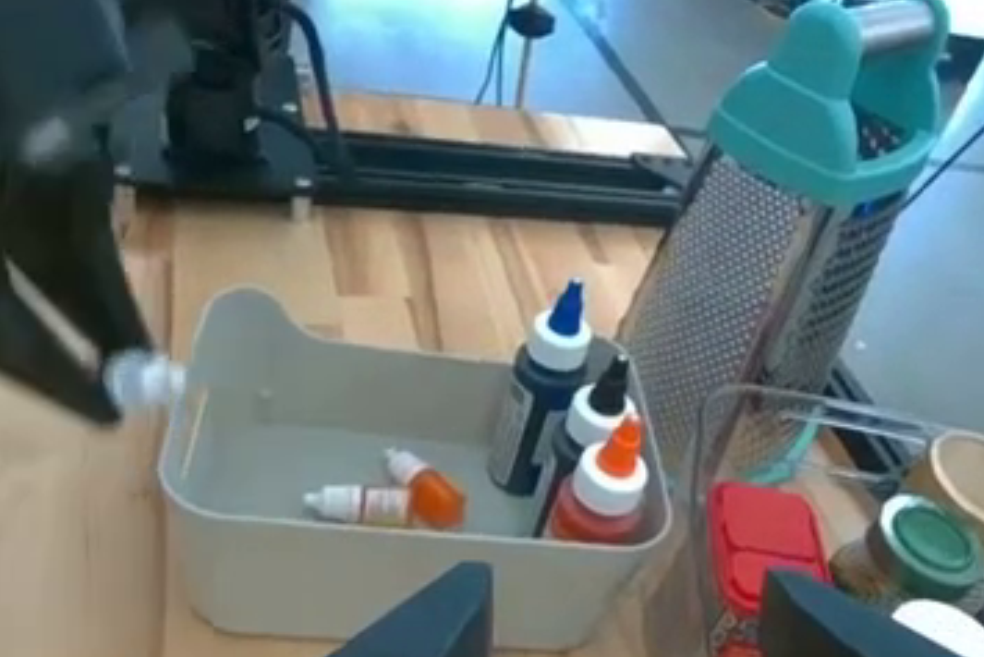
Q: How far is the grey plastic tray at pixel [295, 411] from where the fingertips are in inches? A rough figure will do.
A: 15
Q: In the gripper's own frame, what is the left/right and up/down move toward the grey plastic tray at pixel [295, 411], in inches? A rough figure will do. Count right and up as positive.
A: -6, -3
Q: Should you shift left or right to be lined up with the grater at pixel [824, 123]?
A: right
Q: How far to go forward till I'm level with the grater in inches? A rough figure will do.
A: 12
